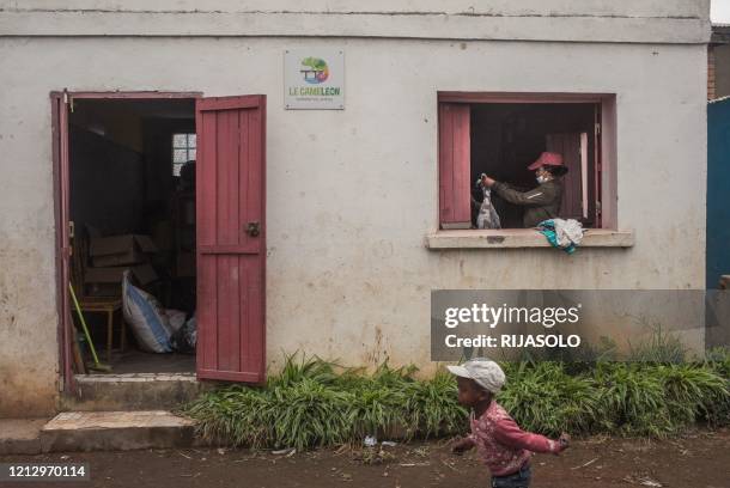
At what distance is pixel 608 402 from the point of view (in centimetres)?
549

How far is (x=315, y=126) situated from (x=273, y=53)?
27.5 inches

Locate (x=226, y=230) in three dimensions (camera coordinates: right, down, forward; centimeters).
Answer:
(-113, -11, 561)

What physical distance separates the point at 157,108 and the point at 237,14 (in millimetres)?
3647

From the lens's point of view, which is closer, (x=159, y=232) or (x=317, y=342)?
(x=317, y=342)

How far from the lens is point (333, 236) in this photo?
5828 mm

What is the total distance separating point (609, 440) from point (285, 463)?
2574 millimetres

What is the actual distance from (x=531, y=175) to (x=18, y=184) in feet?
16.9

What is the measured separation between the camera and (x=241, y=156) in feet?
18.2

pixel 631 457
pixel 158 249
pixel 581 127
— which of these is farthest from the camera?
pixel 158 249

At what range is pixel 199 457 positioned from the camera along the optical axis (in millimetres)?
5208

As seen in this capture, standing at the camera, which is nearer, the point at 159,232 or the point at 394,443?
the point at 394,443

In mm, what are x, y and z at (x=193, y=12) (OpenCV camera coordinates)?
(-1421, -1916, 5674)

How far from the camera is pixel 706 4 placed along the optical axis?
602 centimetres

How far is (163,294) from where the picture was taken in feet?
30.1

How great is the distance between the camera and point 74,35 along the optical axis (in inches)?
221

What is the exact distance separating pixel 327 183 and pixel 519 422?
250cm

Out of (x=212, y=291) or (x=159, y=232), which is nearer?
(x=212, y=291)

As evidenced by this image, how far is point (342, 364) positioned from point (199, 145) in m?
2.20

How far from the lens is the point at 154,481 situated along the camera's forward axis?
480 centimetres

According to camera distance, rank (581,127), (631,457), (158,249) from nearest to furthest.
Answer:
(631,457) < (581,127) < (158,249)

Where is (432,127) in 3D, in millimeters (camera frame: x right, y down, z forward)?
(578, -998, 5866)

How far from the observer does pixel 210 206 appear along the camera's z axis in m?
5.64
